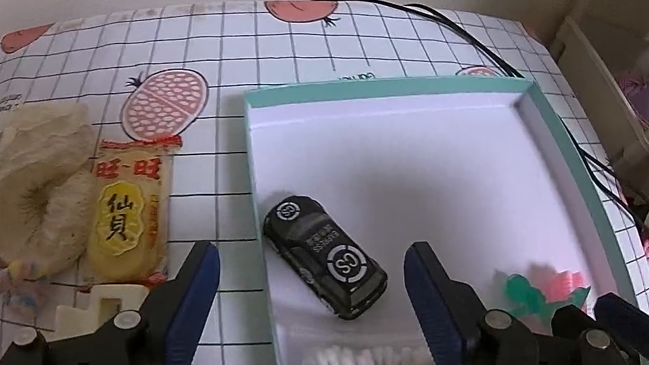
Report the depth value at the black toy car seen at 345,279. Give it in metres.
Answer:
approximately 0.160 metres
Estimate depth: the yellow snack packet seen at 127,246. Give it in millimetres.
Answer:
approximately 162 millimetres
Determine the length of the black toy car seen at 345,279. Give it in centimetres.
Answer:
approximately 7.1 centimetres
